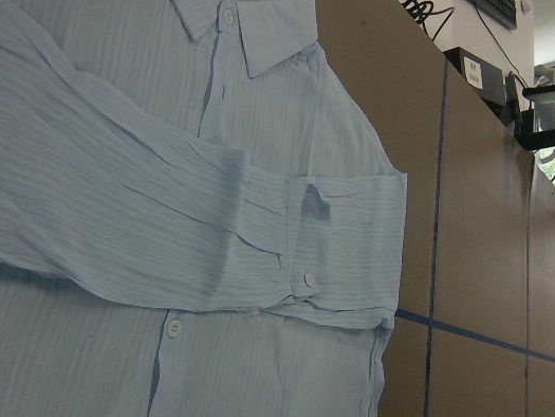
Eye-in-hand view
Along the viewing direction, how far away is the spot at pixel (317, 330)? Reply in plain English.
The scene depth at the spot at pixel (317, 330) is 467 millimeters.
So which is further, the spot at pixel (544, 138) or the spot at pixel (82, 408)? Reply in plain English.
Looking at the spot at pixel (544, 138) and the spot at pixel (82, 408), the one further back is the spot at pixel (544, 138).
How far does the camera sit from the spot at pixel (79, 106)? Reply in plain English.
The z-distance from the camera to the spot at pixel (79, 106) is 315 millimeters.
Find out if the spot at pixel (335, 387) is farther than 300 millimeters from the camera
yes
How long would a straight line from the spot at pixel (82, 408) to the spot at pixel (544, 138) be? Reply in plain English.
The spot at pixel (82, 408) and the spot at pixel (544, 138) are 1125 millimeters apart.
How far off is the spot at pixel (285, 293) from whoever took this picture? Reply in plain English.
The spot at pixel (285, 293) is at a depth of 433 millimeters.
